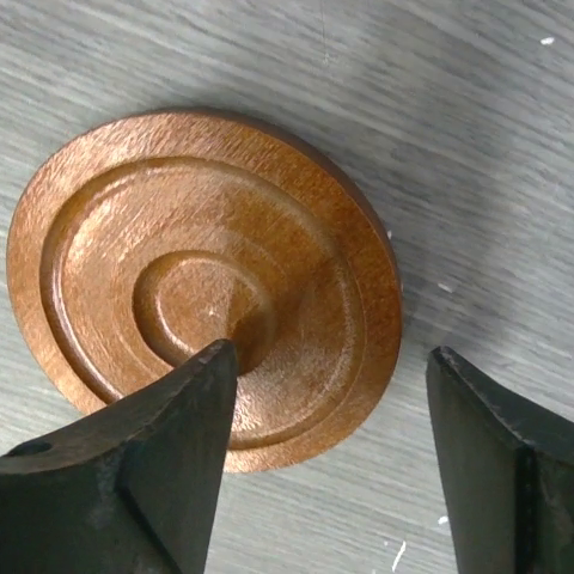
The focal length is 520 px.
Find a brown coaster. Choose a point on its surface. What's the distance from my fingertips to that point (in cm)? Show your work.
Where the fingertips would meet: at (330, 356), depth: about 14.9 cm
Brown coaster: at (196, 236), depth: about 13.2 cm
Forward = object depth - fingertip depth = 13.2 - 14.9 = -1.7 cm
Right of the fingertips: about -3.4 cm
Down from the fingertips: about -3.3 cm
Total distance = sqrt(forward^2 + right^2 + down^2) = sqrt((-1.7)^2 + (-3.4)^2 + (-3.3)^2) = 5.0 cm
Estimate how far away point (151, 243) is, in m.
0.135
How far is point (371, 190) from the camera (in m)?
0.133
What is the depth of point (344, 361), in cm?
14.5
